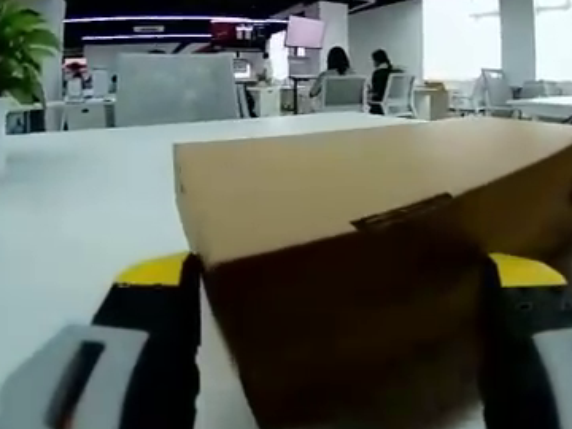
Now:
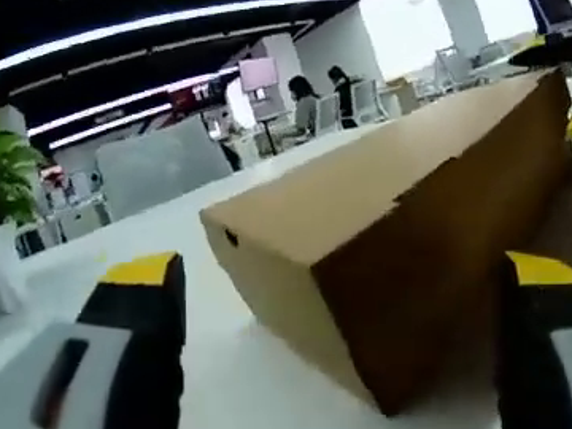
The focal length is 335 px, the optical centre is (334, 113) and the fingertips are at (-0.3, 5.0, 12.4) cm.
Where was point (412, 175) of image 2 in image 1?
[393, 198]
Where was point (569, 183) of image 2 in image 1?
[569, 252]
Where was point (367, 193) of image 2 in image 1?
[339, 195]
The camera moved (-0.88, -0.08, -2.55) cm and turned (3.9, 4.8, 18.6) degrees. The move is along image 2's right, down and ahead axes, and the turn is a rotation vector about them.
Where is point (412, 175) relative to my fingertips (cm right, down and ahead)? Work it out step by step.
Same point in image 1: (393, 198)
Lens distortion: too large to triangulate
Depth by eye ≈ 14.0 cm
Right of the camera = (x - centre x) × depth / focal length = (412 - 334) × 14.0 / 335 = 3.3 cm
Down from the camera = (y - centre y) × depth / focal length = (175 - 113) × 14.0 / 335 = 2.6 cm
From the fingertips = (right, down, depth) - fingertips = (3.3, 2.6, 14.0) - (-0.3, 5.0, 12.4) = (3.6, -2.4, 1.6) cm
Would the fingertips close on that exact spot? no
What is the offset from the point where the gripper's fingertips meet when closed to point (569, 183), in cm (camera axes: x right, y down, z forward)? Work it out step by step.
Same point in image 1: (569, 252)
Lens distortion: too large to triangulate
Depth by eye ≈ 23.8 cm
Right of the camera ≈ 20.8 cm
Down from the camera ≈ 6.2 cm
From the fingertips = (right, down, depth) - fingertips = (20.8, 6.2, 23.8) - (-0.3, 5.0, 12.4) = (21.1, 1.2, 11.4) cm
Would the fingertips close on that exact spot? no
